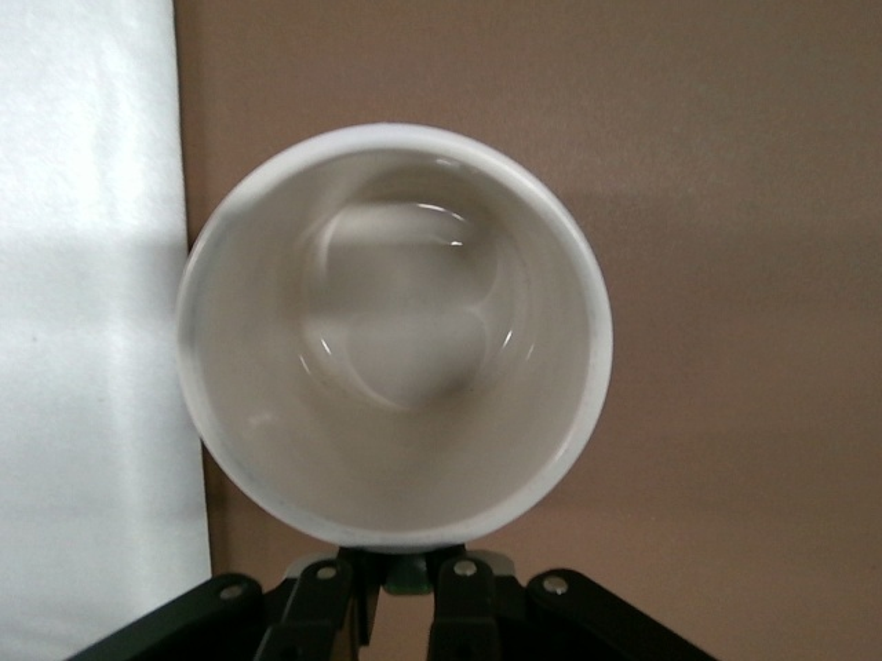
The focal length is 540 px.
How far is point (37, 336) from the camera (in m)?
0.203
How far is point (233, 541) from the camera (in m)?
0.221
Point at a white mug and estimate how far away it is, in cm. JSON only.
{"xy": [396, 322], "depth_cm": 19.6}
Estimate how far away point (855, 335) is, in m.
0.203
